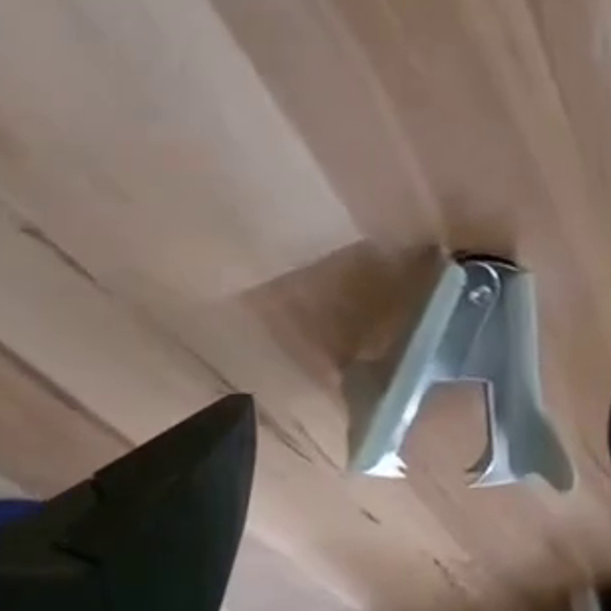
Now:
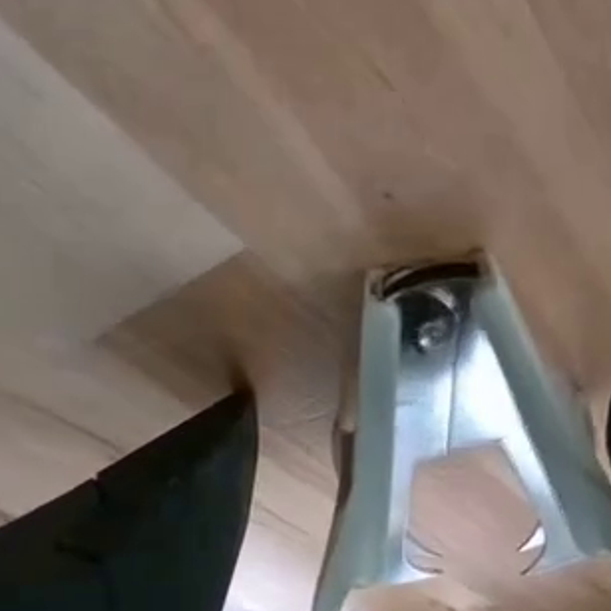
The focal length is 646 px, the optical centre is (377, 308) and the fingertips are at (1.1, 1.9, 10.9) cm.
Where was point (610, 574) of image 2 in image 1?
[562, 530]
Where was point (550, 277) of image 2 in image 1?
[553, 275]
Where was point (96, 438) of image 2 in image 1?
[216, 375]
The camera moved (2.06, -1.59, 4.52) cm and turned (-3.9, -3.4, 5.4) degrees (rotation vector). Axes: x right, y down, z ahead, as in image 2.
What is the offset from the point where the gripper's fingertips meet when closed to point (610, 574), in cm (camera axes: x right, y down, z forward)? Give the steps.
In image 1: (562, 530)
Lens distortion: small
Corrected for the turn = (562, 530) rotated by (3.9, 3.4, -5.4) degrees = (618, 466)
Disparity in y = 466 − 574 = -108 px
Pixels from centre = 466 − 308 = 158 px
Depth = (focal length × move down − pixels from centre × move ahead) ÷ disparity = (646 × (-1.59) − 158 × 4.52) ÷ (-108) = (-1027.14 − 714.16) ÷ (-108) = -1741.3 ÷ (-108) = 16.1 cm
Right of the camera = (x − centre x) × depth ÷ focal length = (610 − 377) × 16.1 ÷ 646 = 5.8 cm
Down from the camera = (y − centre y) × depth ÷ focal length = (574 − 308) × 16.1 ÷ 646 = 6.6 cm
From the fingertips = (right, down, depth) − fingertips = (5.8, 6.6, 16.1) − (1.1, 1.9, 10.9) = (4.7, 4.7, 5.2) cm
Is that point where the fingertips would close? no
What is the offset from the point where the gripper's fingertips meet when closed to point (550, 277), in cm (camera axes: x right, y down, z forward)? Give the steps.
In image 1: (553, 275)
Lens distortion: small
Corrected for the turn = (553, 275) rotated by (3.9, 3.4, -5.4) degrees = (590, 211)
Disparity in y = 211 − 277 = -66 px
Pixels from centre = 211 − 308 = -97 px
Depth = (focal length × move down − pixels from centre × move ahead) ÷ disparity = (646 × (-1.59) − (-97) × 4.52) ÷ (-66) = (-1027.14 − (-438.44)) ÷ (-66) = -588.7 ÷ (-66) = 8.9 cm
Right of the camera = (x − centre x) × depth ÷ focal length = (550 − 377) × 8.9 ÷ 646 = 2.4 cm
Down from the camera = (y − centre y) × depth ÷ focal length = (277 − 308) × 8.9 ÷ 646 = -0.4 cm
From the fingertips = (right, down, depth) − fingertips = (2.4, -0.4, 8.9) − (1.1, 1.9, 10.9) = (1.3, -2.3, -2.0) cm
Is that point where the fingertips would close? no
